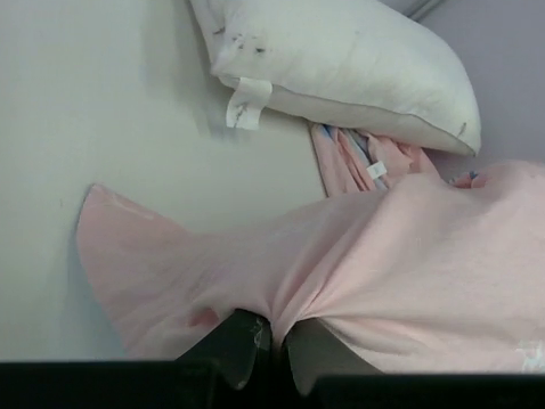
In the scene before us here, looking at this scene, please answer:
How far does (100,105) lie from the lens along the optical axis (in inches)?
21.25

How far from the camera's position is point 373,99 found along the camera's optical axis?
72.3 centimetres

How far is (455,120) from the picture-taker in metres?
0.841

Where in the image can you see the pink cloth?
(437, 264)

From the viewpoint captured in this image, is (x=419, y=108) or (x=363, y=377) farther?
(x=419, y=108)

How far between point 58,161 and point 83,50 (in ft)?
0.553

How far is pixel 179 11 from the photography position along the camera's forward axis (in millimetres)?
712

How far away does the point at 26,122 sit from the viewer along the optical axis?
18.48 inches

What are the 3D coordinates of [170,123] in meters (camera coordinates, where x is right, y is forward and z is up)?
(-0.136, 0.600, 0.107)

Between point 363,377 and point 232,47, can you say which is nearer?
point 363,377

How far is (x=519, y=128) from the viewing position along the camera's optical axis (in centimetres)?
88.5

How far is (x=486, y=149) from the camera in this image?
3.052ft

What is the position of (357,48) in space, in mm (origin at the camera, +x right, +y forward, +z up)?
(124, 663, 228)

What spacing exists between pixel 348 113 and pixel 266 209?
8.84 inches

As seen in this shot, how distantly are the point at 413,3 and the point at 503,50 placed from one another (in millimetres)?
237

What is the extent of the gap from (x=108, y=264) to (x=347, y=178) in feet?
1.526

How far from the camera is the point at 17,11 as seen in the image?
52.2 centimetres

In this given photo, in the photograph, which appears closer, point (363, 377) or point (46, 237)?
point (363, 377)
